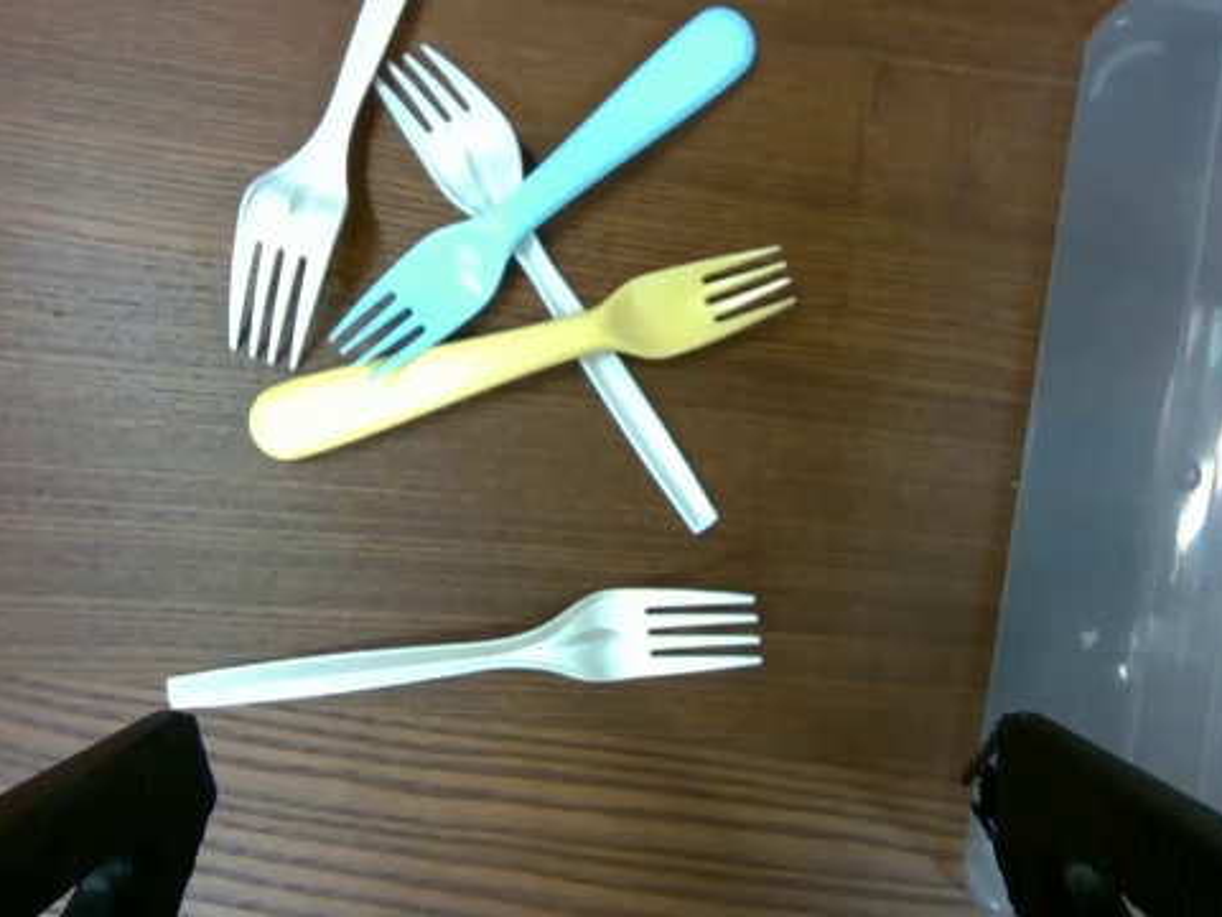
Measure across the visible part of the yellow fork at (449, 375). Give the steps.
Real span ≈ 16.3 cm
Endpoints: (254, 431), (787, 279)
Span in the image = √((787 − 254)² + (431 − 279)²) = 554 px
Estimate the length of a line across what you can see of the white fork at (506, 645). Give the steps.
Real span ≈ 16.9 cm
Endpoints: (172, 679), (754, 621)
Span in the image = √((754 − 172)² + (679 − 621)²) = 585 px
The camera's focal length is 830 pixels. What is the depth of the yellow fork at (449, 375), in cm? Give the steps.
Distance = focal length × real span ÷ span in the image = 830 × 16.3 ÷ 554 = 24.4 cm
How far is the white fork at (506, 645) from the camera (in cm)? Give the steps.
Distance = focal length × real span ÷ span in the image = 830 × 16.9 ÷ 585 = 24.0 cm
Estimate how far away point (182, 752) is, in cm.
9.0
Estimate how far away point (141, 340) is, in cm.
23.5
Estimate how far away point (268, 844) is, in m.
0.233
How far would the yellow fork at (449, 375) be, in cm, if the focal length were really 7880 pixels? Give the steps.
Distance = focal length × real span ÷ span in the image = 7880 × 16.3 ÷ 554 = 231.8 cm
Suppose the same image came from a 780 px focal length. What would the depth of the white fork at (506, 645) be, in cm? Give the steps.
Distance = focal length × real span ÷ span in the image = 780 × 16.9 ÷ 585 = 22.5 cm
